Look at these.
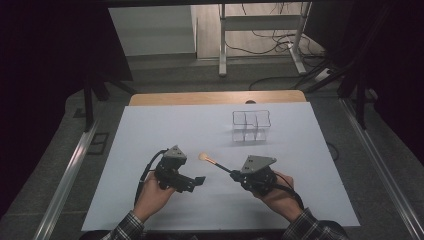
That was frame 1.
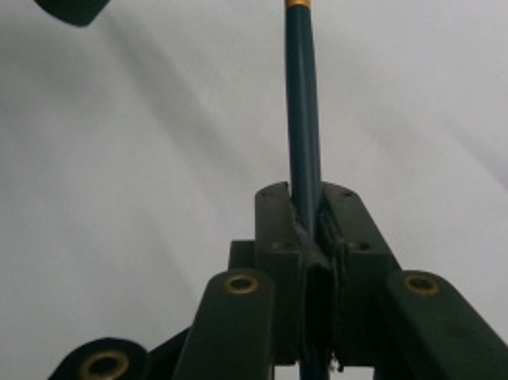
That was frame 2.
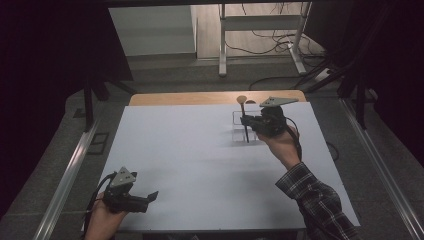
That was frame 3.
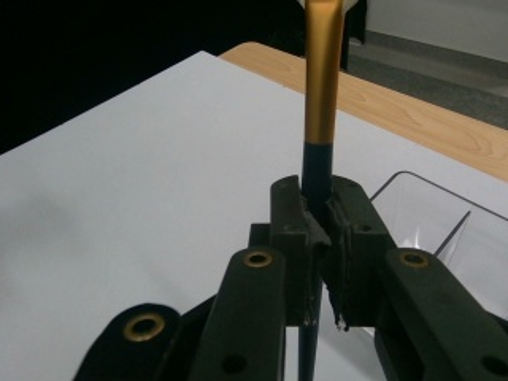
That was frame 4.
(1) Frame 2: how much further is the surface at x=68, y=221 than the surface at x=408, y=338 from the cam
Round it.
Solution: 14 cm.
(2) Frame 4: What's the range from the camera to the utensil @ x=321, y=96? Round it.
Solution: 8 cm.
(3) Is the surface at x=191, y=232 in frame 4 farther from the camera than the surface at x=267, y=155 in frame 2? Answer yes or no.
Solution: Yes.
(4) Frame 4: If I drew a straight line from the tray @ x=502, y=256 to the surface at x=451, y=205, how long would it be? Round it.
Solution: 6 cm.
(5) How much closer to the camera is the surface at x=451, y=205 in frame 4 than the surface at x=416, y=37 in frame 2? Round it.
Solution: 12 cm.
